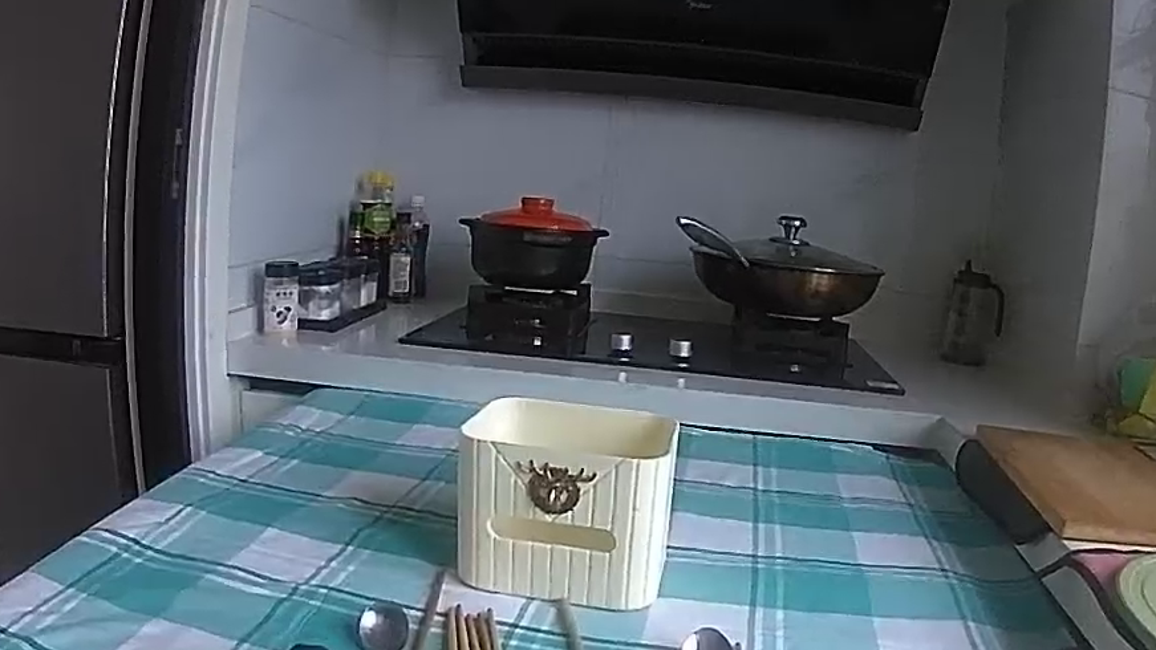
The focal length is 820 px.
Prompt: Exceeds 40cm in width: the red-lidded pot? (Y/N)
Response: N.

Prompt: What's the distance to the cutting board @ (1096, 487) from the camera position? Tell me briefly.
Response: Close to 76cm.

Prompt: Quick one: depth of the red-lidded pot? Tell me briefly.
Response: 128cm.

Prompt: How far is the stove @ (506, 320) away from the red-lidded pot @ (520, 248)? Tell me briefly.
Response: Somewhere around 12cm.

